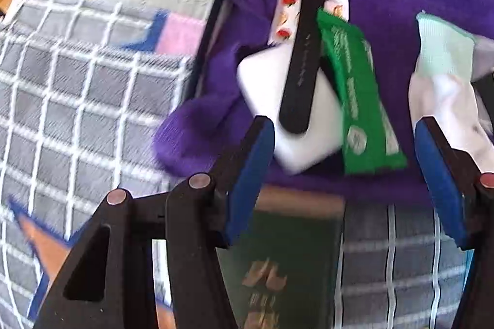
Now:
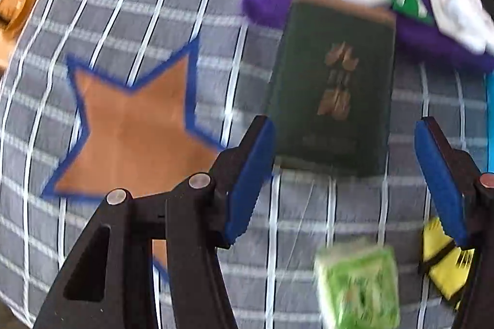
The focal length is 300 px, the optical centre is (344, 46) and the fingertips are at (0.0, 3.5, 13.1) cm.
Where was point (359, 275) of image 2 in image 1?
out of view
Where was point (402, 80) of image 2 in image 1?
[361, 228]
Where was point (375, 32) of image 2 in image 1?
[308, 235]
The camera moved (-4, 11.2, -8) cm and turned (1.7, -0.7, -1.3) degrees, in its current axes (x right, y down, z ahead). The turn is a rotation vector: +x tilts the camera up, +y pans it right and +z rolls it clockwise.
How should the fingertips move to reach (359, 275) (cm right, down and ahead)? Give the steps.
Match in image 1: out of view, so can't triangulate
Estimated depth ≈ 16.0 cm
Right of the camera ≈ 1.0 cm
Down from the camera ≈ 15.6 cm
Offset = (right, down, depth) - fingertips = (1.0, 15.6, 16.0) - (0.0, 3.5, 13.1) = (1.0, 12.1, 2.9) cm
If I closed now, would that point be between the fingertips? no
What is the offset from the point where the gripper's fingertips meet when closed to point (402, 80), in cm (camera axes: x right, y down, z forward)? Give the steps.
Match in image 1: (361, 228)
Lens distortion: too large to triangulate
Estimated depth ≈ 27.1 cm
Right of the camera = (x - centre x) × depth / focal length = (402 - 344) × 27.1 / 300 = 5.2 cm
Down from the camera = (y - centre y) × depth / focal length = (80 - 46) × 27.1 / 300 = 3.1 cm
Offset = (right, down, depth) - fingertips = (5.2, 3.1, 27.1) - (0.0, 3.5, 13.1) = (5.2, -0.4, 14.0) cm
If I closed now, would that point be between the fingertips? no
